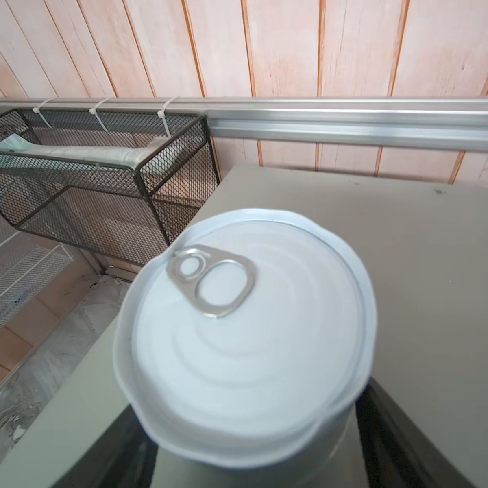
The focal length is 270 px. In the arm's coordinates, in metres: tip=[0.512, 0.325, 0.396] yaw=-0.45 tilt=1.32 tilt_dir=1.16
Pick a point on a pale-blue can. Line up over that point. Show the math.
Pale-blue can: at (247, 321)
Where the gripper would land: (252, 395)
Gap right in the image ≈ 0.004 m
Gap up in the image ≈ 0.008 m
Image right, in the arm's axes = (cos(yaw), sin(yaw)) = (cos(-0.45), sin(-0.45)) = (0.900, -0.435)
Image up, in the arm's axes = (-sin(yaw), cos(yaw)) = (0.435, 0.900)
Move = gap right × image right + gap up × image up = 0.004 × (0.900, -0.435) + 0.008 × (0.435, 0.900) = (0.007, 0.005) m
Goal = tip + move = (0.512, 0.325) + (0.007, 0.005) = (0.519, 0.330) m
Length of the move = √(0.007² + 0.005²) = 0.009 m
Lined up to begin with (within 0.02 m)? 0.009 < 0.02, so yes
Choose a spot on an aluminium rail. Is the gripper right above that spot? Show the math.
Aluminium rail: at (432, 122)
Where the gripper would land: (252, 395)
Gap right in the image ≈ 0.150 m
Gap up in the image ≈ 0.186 m
Image right, in the arm's axes = (cos(yaw), sin(yaw)) = (cos(-0.45), sin(-0.45)) = (0.900, -0.435)
Image up, in the arm's axes = (-sin(yaw), cos(yaw)) = (0.435, 0.900)
Move = gap right × image right + gap up × image up = 0.150 × (0.900, -0.435) + 0.186 × (0.435, 0.900) = (0.216, 0.102) m
Goal = tip + move = (0.512, 0.325) + (0.216, 0.102) = (0.728, 0.427) m
Length of the move = √(0.216² + 0.102²) = 0.239 m
Lined up (within 0.02 m)? 0.239 ≥ 0.02, so no
